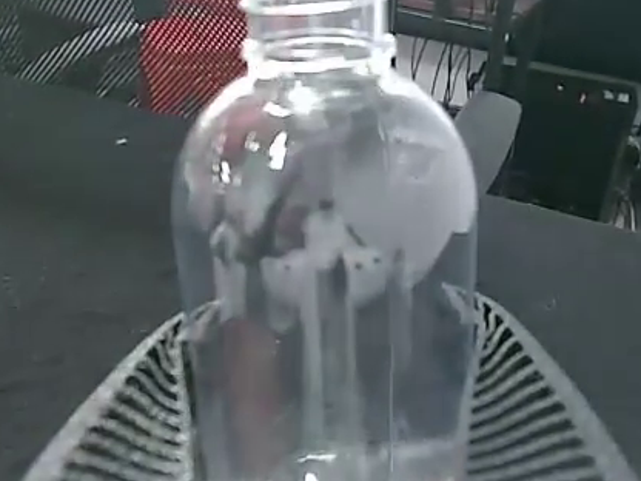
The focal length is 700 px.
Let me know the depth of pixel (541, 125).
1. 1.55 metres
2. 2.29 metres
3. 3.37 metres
1
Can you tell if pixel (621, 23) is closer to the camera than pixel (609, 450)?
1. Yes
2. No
2
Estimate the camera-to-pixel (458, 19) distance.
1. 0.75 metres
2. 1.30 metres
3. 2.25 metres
2
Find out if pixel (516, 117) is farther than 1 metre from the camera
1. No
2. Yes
1
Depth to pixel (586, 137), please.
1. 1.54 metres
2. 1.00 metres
1
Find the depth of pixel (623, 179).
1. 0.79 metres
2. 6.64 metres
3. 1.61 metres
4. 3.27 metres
3
